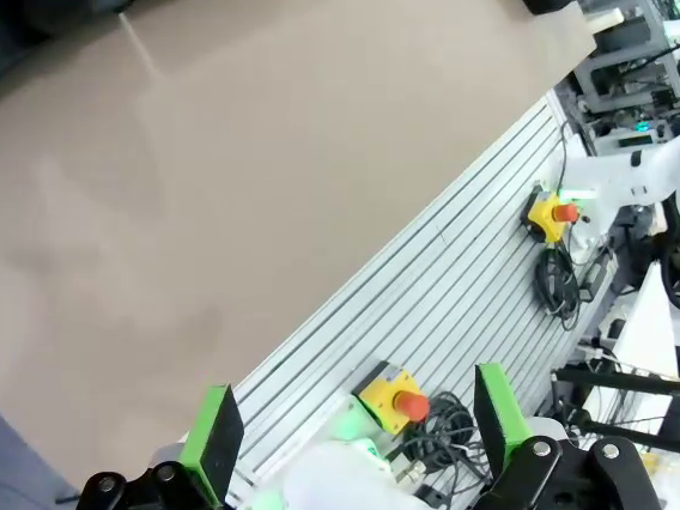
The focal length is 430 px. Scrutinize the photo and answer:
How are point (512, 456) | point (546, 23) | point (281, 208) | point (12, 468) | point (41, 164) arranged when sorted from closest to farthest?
1. point (512, 456)
2. point (41, 164)
3. point (281, 208)
4. point (546, 23)
5. point (12, 468)

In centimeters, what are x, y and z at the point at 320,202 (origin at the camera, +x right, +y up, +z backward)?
(-2.0, 5.3, -44.4)

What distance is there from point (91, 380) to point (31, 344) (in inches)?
2.47

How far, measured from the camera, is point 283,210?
42.2 cm

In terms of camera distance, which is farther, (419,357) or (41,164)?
(419,357)

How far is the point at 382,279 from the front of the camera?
65.4cm

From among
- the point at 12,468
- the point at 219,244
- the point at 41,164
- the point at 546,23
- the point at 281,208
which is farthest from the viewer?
the point at 12,468

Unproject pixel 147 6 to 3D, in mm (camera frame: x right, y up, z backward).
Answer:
(-185, 238, -341)

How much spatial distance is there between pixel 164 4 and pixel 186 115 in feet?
0.396

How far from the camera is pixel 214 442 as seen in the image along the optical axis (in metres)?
0.119

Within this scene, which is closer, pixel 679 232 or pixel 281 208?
pixel 281 208

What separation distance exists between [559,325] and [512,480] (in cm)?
95.5

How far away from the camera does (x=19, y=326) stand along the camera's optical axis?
294 millimetres

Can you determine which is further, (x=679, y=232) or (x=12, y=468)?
(x=679, y=232)

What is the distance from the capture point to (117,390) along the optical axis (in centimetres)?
33.9

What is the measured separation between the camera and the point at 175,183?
0.368m

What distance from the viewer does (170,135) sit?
364 millimetres

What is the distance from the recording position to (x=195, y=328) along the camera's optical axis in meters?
0.378

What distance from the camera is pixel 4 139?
282mm

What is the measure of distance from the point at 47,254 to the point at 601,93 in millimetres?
2852

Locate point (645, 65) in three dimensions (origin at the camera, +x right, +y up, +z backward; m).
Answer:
(1.847, 1.170, -1.996)

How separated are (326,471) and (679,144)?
87.4cm

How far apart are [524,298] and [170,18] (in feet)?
2.614
